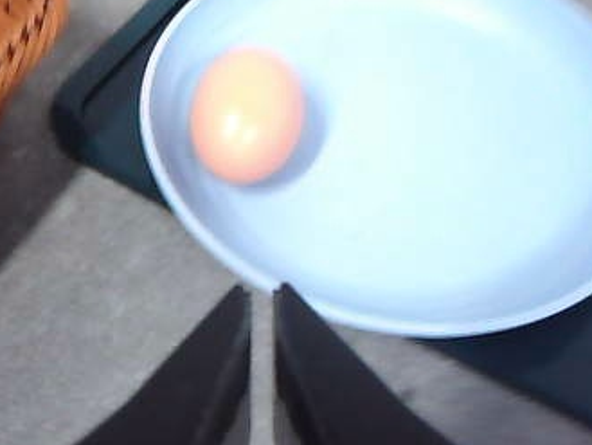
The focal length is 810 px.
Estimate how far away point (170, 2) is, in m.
0.379
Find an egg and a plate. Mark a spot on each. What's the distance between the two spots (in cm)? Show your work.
Egg: pixel (249, 105), depth ≈ 29.3 cm
Plate: pixel (477, 173), depth ≈ 32.1 cm
Difference across the image ≈ 9.4 cm
Depth difference = 32.1 − 29.3 = 2.8 cm
Total distance = √(difference across the image² + depth difference²) = √(9.4² + 2.8²) = 9.8 cm
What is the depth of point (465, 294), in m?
0.285
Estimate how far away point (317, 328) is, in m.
0.106
